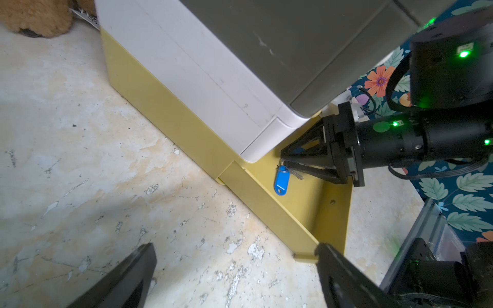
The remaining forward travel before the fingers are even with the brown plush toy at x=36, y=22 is 16.4cm.
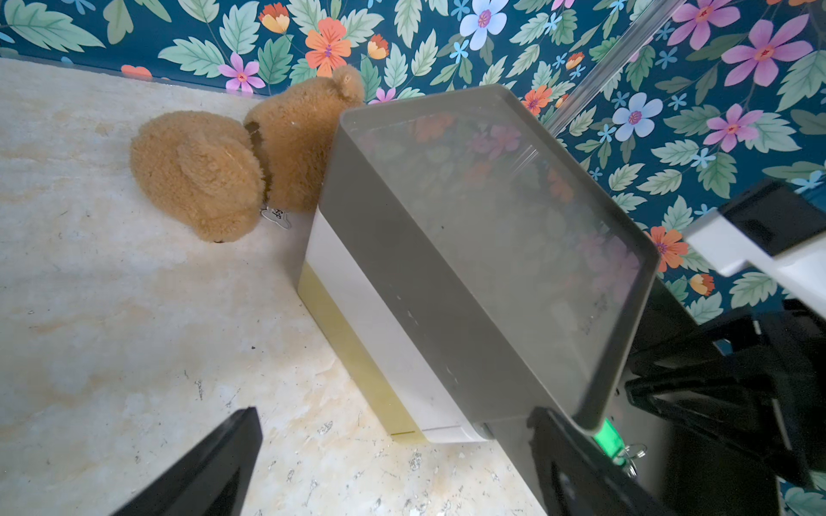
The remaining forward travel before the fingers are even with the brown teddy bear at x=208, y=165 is 17.9cm.
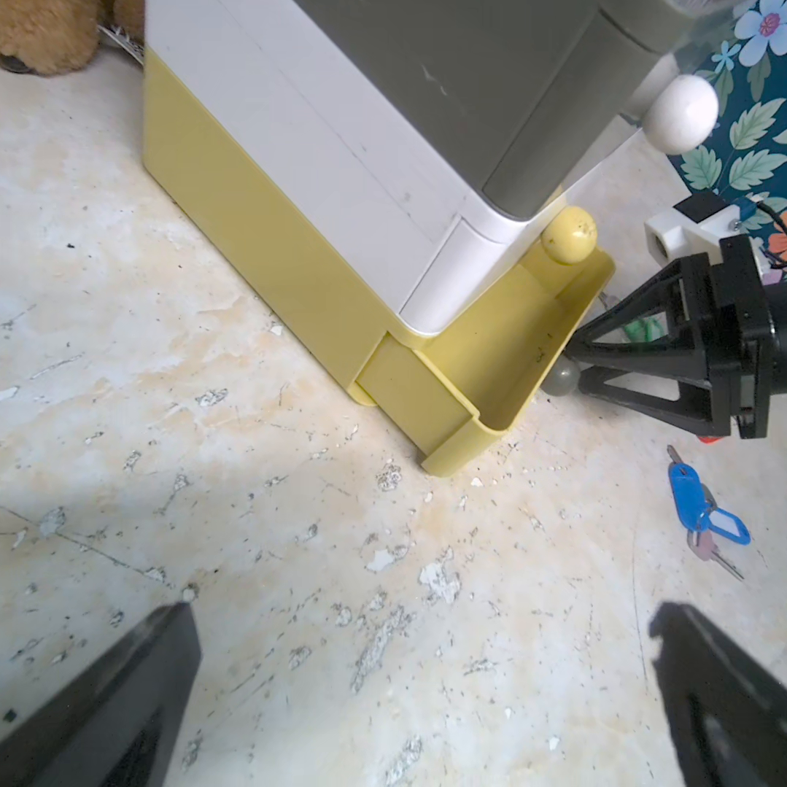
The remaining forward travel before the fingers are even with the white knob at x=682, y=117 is 15.6cm.
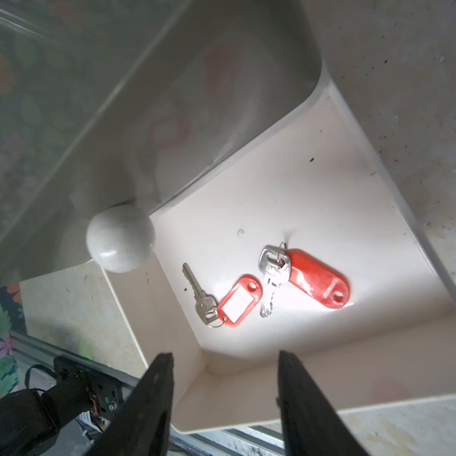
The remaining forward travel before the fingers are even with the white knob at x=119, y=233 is 2.9cm.
